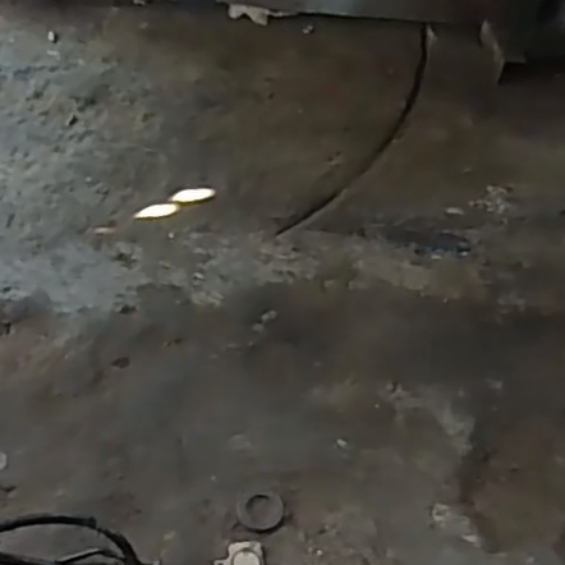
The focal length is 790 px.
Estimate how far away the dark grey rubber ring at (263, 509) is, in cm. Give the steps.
Opposite edges: (236, 512), (285, 512)
Real span ≈ 5.7 cm
Span in the image = 285 - 236 = 49 px
Depth = focal length * real span / span in the image = 790 * 5.7 / 49 = 91.9 cm
